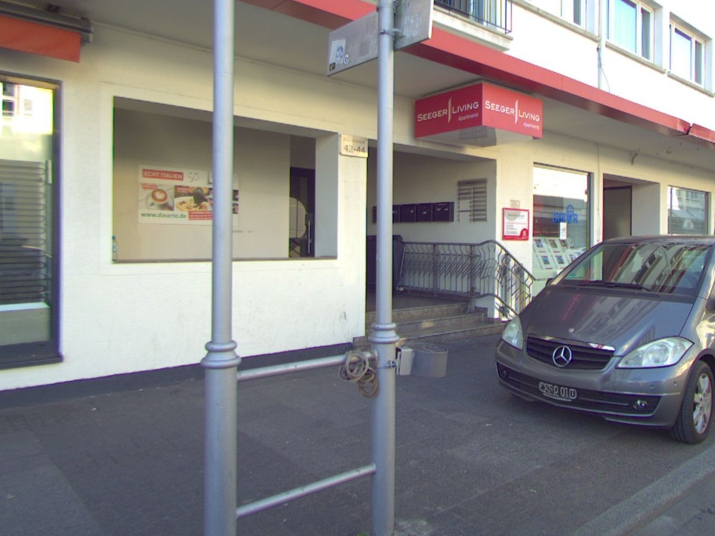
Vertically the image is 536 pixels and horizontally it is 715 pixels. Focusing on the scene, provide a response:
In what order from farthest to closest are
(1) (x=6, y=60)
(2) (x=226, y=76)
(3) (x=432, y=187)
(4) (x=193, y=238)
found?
(3) (x=432, y=187) → (4) (x=193, y=238) → (1) (x=6, y=60) → (2) (x=226, y=76)

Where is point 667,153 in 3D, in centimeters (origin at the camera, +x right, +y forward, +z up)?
(702, 1214, 248)

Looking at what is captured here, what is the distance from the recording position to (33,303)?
5.31 meters

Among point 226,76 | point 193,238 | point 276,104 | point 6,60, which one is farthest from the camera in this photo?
point 193,238

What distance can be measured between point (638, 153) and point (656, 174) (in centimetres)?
95

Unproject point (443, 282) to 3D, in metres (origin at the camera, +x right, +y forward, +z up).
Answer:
(1.51, 9.85, -0.24)

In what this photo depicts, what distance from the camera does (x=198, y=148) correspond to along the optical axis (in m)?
8.02

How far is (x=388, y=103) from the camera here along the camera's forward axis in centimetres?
275

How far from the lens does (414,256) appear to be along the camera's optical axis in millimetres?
10397

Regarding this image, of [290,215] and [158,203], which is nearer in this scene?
[158,203]

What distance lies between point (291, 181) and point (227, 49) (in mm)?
6594

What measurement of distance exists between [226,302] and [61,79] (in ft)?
8.26

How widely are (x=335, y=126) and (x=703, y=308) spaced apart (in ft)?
14.6

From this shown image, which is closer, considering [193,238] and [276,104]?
[276,104]

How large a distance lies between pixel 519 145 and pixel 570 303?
495cm

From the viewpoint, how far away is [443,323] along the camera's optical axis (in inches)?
333

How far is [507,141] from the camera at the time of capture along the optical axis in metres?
8.90

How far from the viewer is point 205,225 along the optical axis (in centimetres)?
813

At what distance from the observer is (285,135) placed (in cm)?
879

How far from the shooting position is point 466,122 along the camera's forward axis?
22.2 feet

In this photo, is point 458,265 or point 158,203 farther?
point 458,265

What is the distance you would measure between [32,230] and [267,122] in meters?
2.58

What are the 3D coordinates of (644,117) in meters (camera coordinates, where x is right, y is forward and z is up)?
(4.59, 8.58, 2.31)
